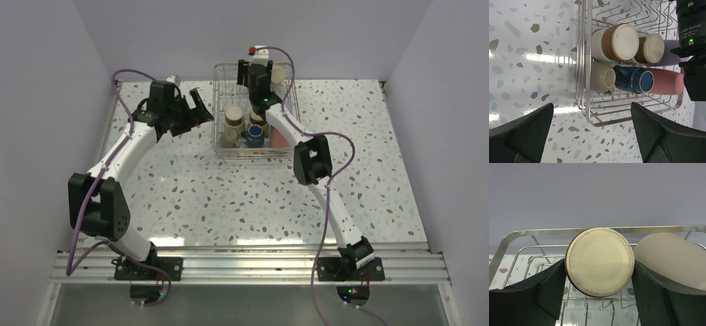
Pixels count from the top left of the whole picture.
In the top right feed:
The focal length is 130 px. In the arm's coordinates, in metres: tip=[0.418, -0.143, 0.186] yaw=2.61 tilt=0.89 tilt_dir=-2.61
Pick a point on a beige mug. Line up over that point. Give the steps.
Beige mug: at (602, 78)
Where the gripper would land: (555, 86)
Error right in the image ≈ 0.070 m
Error up in the image ≈ 0.023 m
Image right, in the arm's axes = (cos(yaw), sin(yaw)) = (cos(2.61), sin(2.61)) = (-0.862, 0.507)
Image up, in the arm's axes = (-sin(yaw), cos(yaw)) = (-0.507, -0.862)
Move = error right × image right + error up × image up = 0.070 × (-0.862, 0.507) + 0.023 × (-0.507, -0.862) = (-0.072, 0.016) m
New position = tip + move = (0.418, -0.143) + (-0.072, 0.016) = (0.346, -0.127) m
Length of the move = √((-0.072)² + 0.016²) = 0.074 m
Lined up before the move (within 0.02 m)? 0.074 ≥ 0.02, so no
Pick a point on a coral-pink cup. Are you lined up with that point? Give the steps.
Coral-pink cup: at (668, 83)
Where the gripper would land: (555, 86)
Error right in the image ≈ 0.237 m
Error up in the image ≈ 0.009 m
Image right, in the arm's axes = (cos(yaw), sin(yaw)) = (cos(2.61), sin(2.61)) = (-0.862, 0.507)
Image up, in the arm's axes = (-sin(yaw), cos(yaw)) = (-0.507, -0.862)
Move = error right × image right + error up × image up = 0.237 × (-0.862, 0.507) + 0.009 × (-0.507, -0.862) = (-0.209, 0.112) m
New position = tip + move = (0.418, -0.143) + (-0.209, 0.112) = (0.209, -0.031) m
Length of the move = √((-0.209)² + 0.112²) = 0.237 m
Lined up (within 0.02 m)? 0.237 ≥ 0.02, so no
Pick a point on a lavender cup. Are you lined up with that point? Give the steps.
Lavender cup: at (667, 59)
Where the gripper would land: (555, 86)
Error right in the image ≈ 0.250 m
Error up in the image ≈ 0.067 m
Image right, in the arm's axes = (cos(yaw), sin(yaw)) = (cos(2.61), sin(2.61)) = (-0.862, 0.507)
Image up, in the arm's axes = (-sin(yaw), cos(yaw)) = (-0.507, -0.862)
Move = error right × image right + error up × image up = 0.250 × (-0.862, 0.507) + 0.067 × (-0.507, -0.862) = (-0.249, 0.069) m
New position = tip + move = (0.418, -0.143) + (-0.249, 0.069) = (0.169, -0.074) m
Length of the move = √((-0.249)² + 0.069²) = 0.258 m
Lined up (within 0.02 m)? 0.258 ≥ 0.02, so no
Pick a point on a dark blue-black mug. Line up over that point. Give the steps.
Dark blue-black mug: at (638, 80)
Where the gripper would land: (555, 86)
Error right in the image ≈ 0.151 m
Error up in the image ≈ 0.018 m
Image right, in the arm's axes = (cos(yaw), sin(yaw)) = (cos(2.61), sin(2.61)) = (-0.862, 0.507)
Image up, in the arm's axes = (-sin(yaw), cos(yaw)) = (-0.507, -0.862)
Move = error right × image right + error up × image up = 0.151 × (-0.862, 0.507) + 0.018 × (-0.507, -0.862) = (-0.139, 0.061) m
New position = tip + move = (0.418, -0.143) + (-0.139, 0.061) = (0.279, -0.082) m
Length of the move = √((-0.139)² + 0.061²) = 0.152 m
Lined up before the move (within 0.02 m)? 0.152 ≥ 0.02, so no
